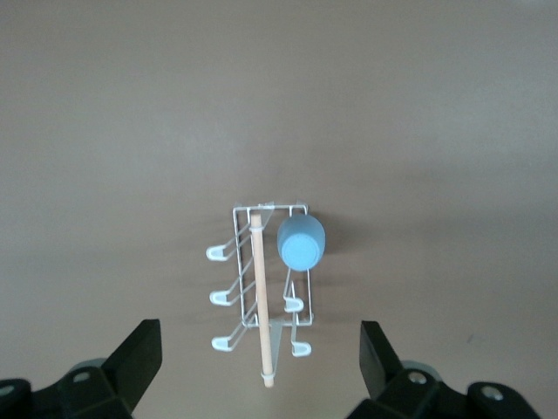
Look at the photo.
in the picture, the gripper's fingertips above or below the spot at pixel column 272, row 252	below
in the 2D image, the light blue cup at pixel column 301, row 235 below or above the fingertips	above
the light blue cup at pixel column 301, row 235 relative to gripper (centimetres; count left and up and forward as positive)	(-4, +1, +29)
